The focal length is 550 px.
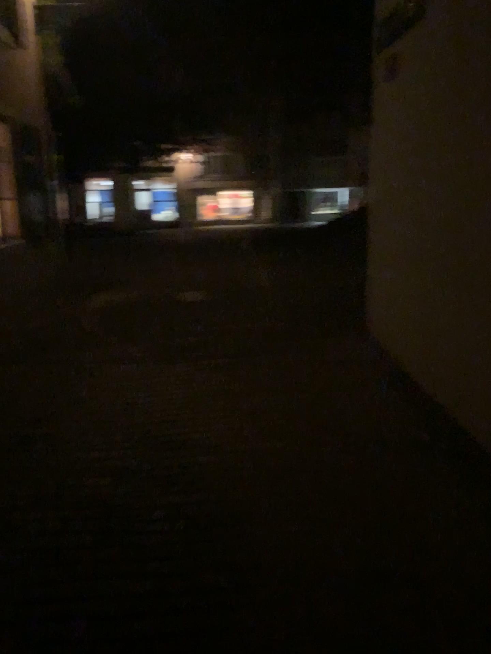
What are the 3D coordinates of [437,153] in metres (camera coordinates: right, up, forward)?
(1.04, 0.90, 2.95)

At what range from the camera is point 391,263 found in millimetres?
3857

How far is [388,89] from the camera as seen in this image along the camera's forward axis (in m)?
3.73

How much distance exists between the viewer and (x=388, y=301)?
395 cm

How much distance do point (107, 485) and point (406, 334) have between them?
6.66 ft

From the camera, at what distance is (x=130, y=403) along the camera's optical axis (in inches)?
151

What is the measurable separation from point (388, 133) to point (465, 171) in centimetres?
131

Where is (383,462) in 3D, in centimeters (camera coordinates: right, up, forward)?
(73, -75, 289)

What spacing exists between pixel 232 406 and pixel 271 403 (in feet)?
0.86

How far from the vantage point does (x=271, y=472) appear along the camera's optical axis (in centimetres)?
286

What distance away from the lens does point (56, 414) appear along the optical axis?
3.67 meters

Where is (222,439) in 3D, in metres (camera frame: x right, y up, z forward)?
(-0.13, -0.71, 3.27)

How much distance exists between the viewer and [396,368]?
4.14 metres

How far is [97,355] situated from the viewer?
4812 millimetres

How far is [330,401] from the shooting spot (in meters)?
3.72

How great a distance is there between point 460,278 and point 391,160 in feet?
4.62
